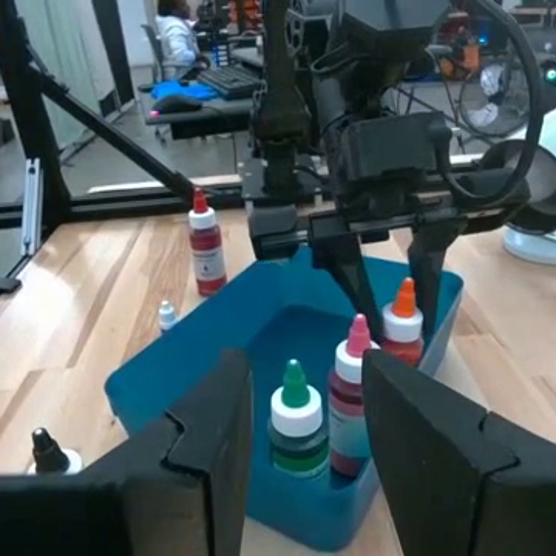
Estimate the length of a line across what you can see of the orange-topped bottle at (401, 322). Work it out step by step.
Physical size ≈ 2.4 cm
Endpoints: (383, 322), (422, 322)
Apparent size = 422 - 383 = 39 px
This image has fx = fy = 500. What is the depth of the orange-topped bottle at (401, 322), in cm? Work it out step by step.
Depth = focal length * physical size / apparent size = 500 * 2.4 / 39 = 30.8 cm
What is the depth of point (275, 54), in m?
0.66
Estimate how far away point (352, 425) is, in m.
0.31
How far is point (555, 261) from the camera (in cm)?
55.8
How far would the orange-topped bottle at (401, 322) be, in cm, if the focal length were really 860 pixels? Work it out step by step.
Depth = focal length * physical size / apparent size = 860 * 2.4 / 39 = 52.9 cm
